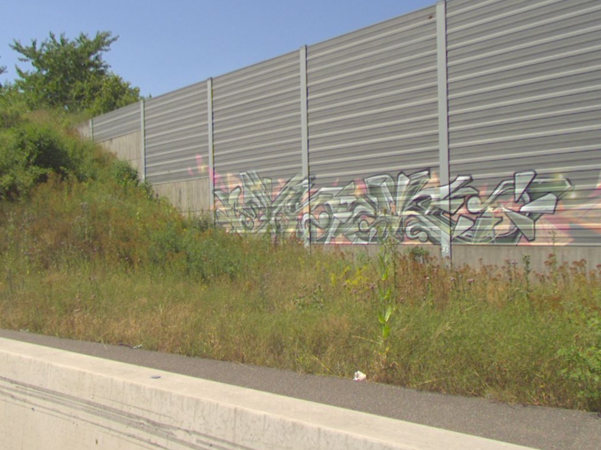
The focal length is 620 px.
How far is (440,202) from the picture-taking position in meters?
13.4

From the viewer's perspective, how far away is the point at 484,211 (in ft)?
41.8

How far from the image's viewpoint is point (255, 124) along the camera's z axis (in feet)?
57.3

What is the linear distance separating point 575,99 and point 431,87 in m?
2.96

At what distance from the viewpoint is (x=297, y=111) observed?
53.3ft

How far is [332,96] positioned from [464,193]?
4.24 meters

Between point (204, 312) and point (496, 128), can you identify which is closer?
point (204, 312)

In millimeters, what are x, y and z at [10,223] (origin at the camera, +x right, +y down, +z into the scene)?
(-8036, -51, 16417)

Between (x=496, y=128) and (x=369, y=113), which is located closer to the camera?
(x=496, y=128)

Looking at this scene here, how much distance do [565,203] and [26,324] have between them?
9.43 metres

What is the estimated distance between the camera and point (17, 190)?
18155mm

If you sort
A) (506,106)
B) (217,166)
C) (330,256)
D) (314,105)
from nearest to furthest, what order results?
(506,106), (330,256), (314,105), (217,166)

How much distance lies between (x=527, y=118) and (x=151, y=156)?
1322 centimetres

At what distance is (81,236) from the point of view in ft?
48.7

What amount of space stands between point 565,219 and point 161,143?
13412 mm

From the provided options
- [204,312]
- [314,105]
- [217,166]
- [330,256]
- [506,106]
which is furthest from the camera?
[217,166]

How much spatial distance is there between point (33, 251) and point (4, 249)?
1.78 metres

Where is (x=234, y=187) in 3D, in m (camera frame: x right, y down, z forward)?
(-1.96, -1.08, 18.06)

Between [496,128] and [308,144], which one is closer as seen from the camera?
[496,128]

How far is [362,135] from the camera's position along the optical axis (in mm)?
14799

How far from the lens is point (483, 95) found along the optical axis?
41.6 ft

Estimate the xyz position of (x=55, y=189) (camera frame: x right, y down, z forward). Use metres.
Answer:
(-7.29, -1.05, 17.77)

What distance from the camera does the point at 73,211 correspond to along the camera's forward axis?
661 inches
